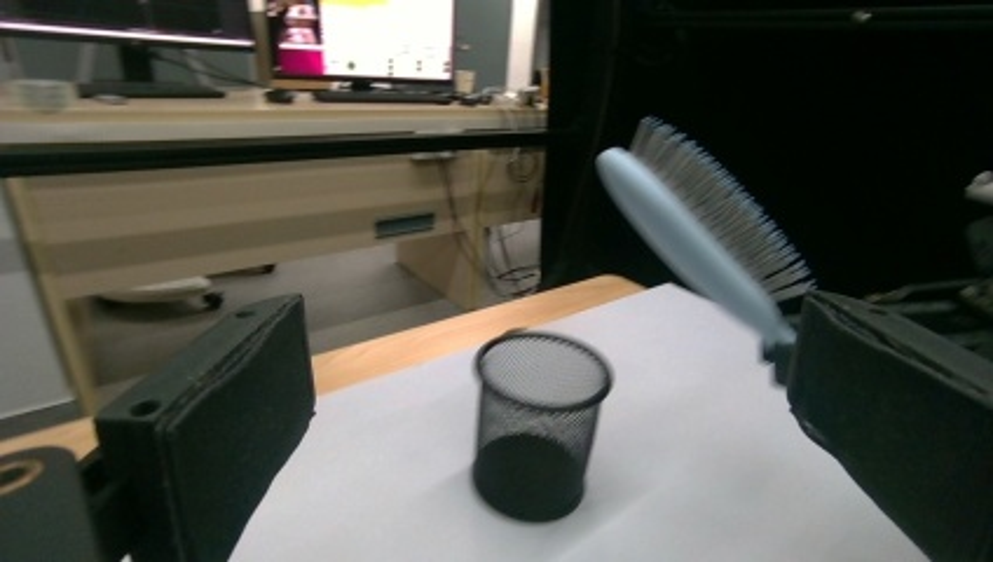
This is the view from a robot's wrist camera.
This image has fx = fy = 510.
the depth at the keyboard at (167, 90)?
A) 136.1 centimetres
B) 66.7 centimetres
A

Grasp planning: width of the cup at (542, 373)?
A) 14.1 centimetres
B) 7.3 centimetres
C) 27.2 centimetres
B

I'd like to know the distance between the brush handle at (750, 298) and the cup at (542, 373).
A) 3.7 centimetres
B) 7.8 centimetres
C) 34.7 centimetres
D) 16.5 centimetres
D

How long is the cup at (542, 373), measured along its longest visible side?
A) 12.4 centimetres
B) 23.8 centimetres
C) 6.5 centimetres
A

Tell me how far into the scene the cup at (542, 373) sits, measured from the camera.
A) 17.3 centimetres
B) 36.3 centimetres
B

